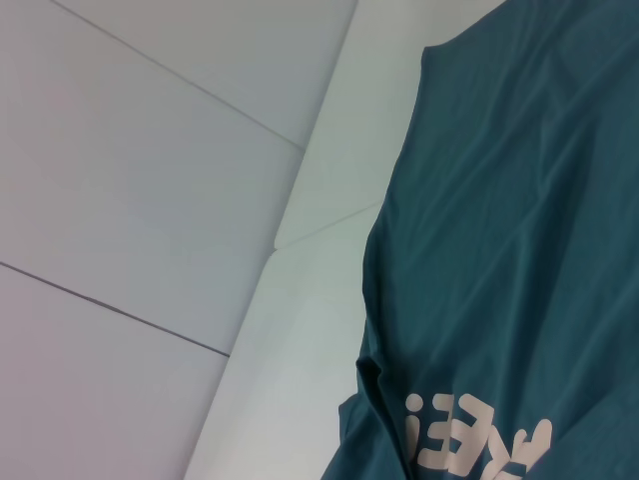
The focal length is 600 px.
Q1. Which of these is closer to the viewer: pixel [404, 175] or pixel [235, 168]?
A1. pixel [404, 175]

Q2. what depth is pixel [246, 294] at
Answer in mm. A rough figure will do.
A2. 1017 mm

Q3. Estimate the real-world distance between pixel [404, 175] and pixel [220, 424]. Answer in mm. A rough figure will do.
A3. 456 mm

